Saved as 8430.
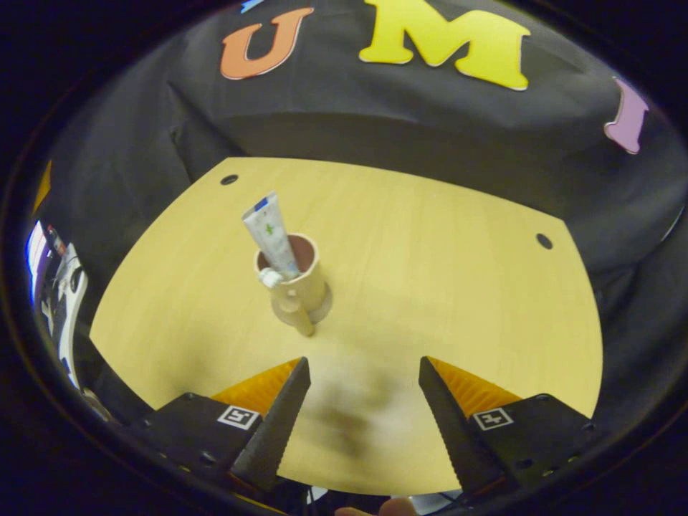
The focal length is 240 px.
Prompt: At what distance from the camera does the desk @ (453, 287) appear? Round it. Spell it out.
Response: thirty-five centimetres

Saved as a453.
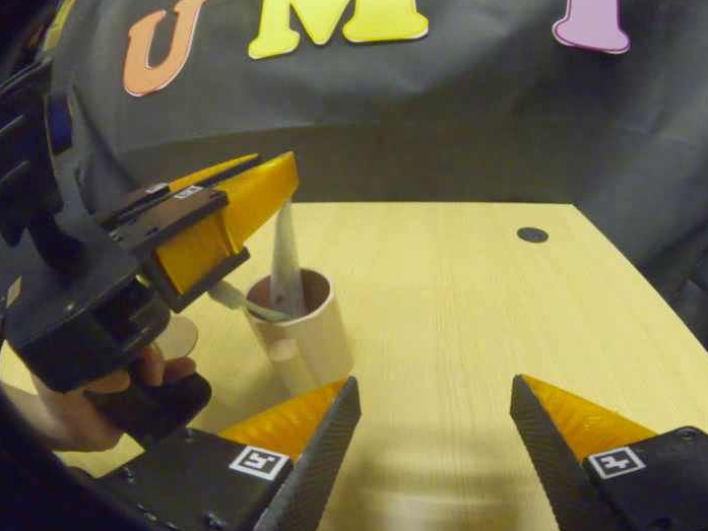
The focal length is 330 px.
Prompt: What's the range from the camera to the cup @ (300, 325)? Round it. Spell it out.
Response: twenty-three centimetres

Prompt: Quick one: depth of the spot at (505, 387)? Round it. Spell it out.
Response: twenty-five centimetres

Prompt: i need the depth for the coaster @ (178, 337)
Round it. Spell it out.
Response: thirty-five centimetres

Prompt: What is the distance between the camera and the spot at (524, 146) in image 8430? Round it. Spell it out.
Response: thirty-three centimetres

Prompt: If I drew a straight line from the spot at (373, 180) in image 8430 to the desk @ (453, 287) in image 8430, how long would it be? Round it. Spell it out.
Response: thirty-six centimetres

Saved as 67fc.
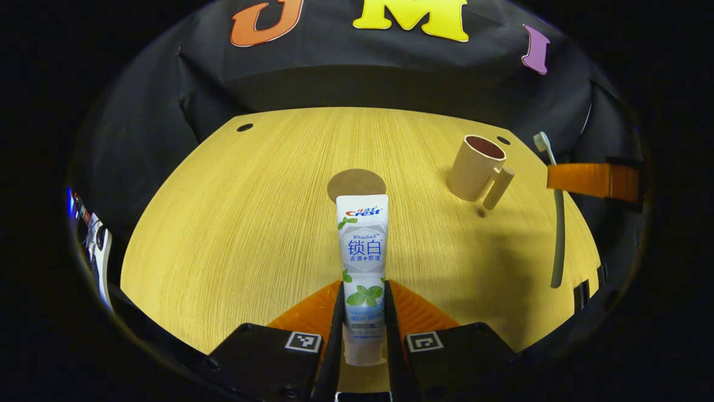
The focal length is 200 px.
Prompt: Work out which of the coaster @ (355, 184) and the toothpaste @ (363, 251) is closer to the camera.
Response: the toothpaste

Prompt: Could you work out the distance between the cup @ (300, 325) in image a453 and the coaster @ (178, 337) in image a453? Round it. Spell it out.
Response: twenty-two centimetres

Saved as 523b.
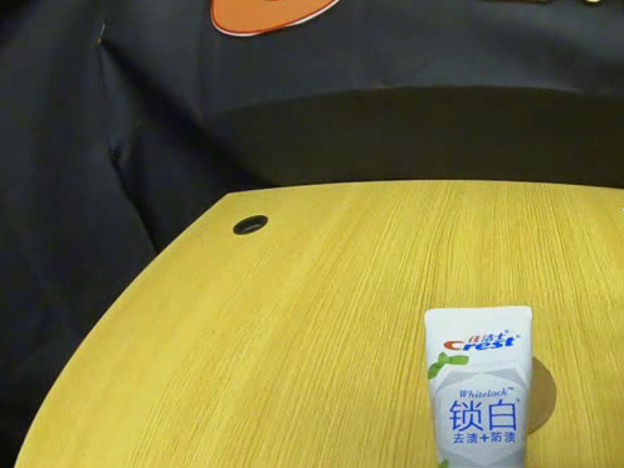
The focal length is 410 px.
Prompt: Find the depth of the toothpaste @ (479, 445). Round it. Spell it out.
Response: nine centimetres

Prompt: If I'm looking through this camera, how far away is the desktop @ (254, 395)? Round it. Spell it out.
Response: thirty centimetres

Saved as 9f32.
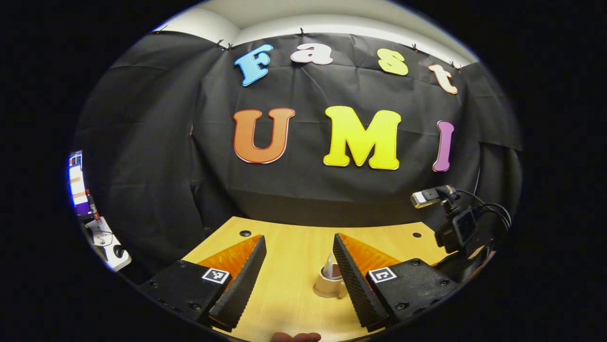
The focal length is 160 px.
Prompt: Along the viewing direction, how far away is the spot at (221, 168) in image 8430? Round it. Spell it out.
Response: sixty-six centimetres

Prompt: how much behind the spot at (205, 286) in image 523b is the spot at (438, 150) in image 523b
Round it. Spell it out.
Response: nine centimetres

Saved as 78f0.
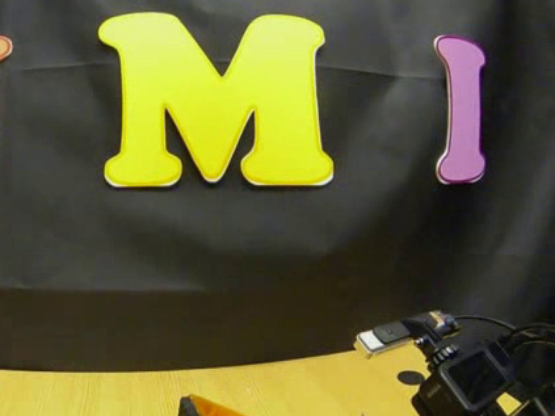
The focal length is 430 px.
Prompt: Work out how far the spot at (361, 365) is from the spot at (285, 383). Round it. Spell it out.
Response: sixteen centimetres

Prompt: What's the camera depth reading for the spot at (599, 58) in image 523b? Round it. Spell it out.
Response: forty centimetres

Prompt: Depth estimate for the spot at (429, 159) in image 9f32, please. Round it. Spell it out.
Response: fifty-three centimetres

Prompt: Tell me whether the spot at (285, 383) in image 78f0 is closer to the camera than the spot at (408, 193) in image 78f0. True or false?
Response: true

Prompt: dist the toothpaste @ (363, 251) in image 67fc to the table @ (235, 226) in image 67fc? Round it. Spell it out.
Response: twenty-two centimetres

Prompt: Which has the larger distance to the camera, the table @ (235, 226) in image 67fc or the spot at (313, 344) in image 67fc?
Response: the table @ (235, 226) in image 67fc

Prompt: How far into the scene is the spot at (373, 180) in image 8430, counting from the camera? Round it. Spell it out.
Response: fifty-six centimetres

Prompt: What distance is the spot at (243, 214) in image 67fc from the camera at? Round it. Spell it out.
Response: twenty-six centimetres

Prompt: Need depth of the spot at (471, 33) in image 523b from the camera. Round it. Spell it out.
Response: forty-six centimetres

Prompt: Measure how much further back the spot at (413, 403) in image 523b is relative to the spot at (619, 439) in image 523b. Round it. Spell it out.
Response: nine centimetres

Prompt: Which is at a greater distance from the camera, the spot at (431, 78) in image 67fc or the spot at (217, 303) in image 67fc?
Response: the spot at (431, 78) in image 67fc

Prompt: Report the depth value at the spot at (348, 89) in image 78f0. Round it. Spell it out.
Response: sixty-five centimetres

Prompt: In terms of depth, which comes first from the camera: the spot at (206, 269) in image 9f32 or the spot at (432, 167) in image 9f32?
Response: the spot at (206, 269) in image 9f32

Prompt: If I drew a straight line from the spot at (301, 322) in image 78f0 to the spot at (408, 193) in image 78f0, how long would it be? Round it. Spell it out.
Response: thirty centimetres

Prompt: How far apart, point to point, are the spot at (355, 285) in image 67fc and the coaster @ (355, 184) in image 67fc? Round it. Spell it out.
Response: twenty-one centimetres

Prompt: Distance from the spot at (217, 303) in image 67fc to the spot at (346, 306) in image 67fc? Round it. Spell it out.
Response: nineteen centimetres

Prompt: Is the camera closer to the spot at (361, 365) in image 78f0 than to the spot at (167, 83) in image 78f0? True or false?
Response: false

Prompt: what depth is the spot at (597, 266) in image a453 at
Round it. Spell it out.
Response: thirty-seven centimetres

